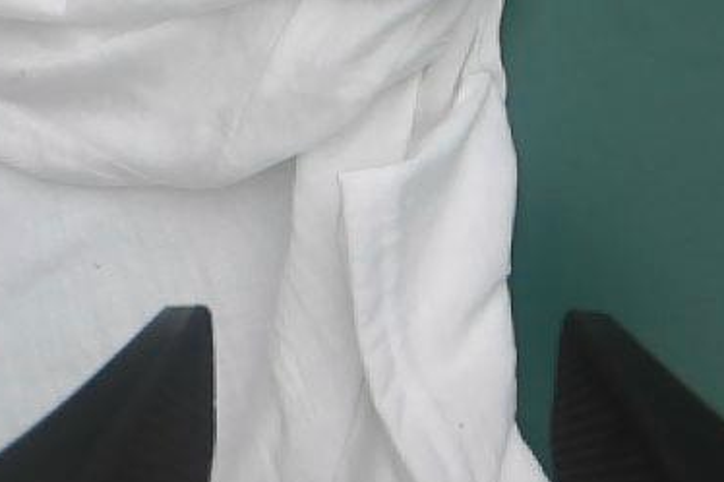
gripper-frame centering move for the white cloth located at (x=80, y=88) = left: 10 cm; down: 3 cm
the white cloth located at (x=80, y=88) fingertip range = 23 cm
